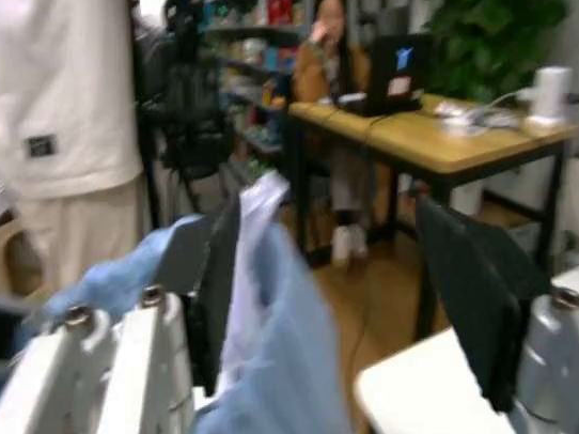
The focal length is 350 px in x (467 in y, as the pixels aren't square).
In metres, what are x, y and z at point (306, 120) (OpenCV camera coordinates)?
(0.081, -0.349, 1.662)

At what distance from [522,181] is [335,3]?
1686 mm

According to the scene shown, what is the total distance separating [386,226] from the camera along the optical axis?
7.598 ft

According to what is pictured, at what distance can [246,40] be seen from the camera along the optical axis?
2934mm

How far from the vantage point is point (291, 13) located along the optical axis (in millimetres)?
2463

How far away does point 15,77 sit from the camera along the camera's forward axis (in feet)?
2.081

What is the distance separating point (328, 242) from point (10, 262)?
165.0 cm

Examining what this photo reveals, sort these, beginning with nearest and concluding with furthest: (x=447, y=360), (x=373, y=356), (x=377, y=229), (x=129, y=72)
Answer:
(x=447, y=360) < (x=129, y=72) < (x=373, y=356) < (x=377, y=229)

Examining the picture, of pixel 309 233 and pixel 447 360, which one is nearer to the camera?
pixel 447 360

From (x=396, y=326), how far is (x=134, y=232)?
1.265m

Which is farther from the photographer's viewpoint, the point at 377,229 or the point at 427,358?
the point at 377,229

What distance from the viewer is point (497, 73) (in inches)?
80.71

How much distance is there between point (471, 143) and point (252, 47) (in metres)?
2.105

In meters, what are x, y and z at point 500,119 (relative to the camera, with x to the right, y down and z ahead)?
(0.802, -0.278, 1.293)

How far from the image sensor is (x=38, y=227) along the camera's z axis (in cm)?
72.9

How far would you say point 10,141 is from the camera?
664 mm

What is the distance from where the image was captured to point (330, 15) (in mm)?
1726

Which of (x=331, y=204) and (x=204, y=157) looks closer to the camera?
(x=331, y=204)

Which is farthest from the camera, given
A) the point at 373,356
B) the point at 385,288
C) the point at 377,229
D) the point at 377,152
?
the point at 377,229

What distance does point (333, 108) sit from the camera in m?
1.643

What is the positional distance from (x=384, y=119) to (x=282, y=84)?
4.074 ft

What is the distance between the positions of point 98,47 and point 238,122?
254.4cm

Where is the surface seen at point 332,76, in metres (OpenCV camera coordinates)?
(0.237, -0.574, 1.875)
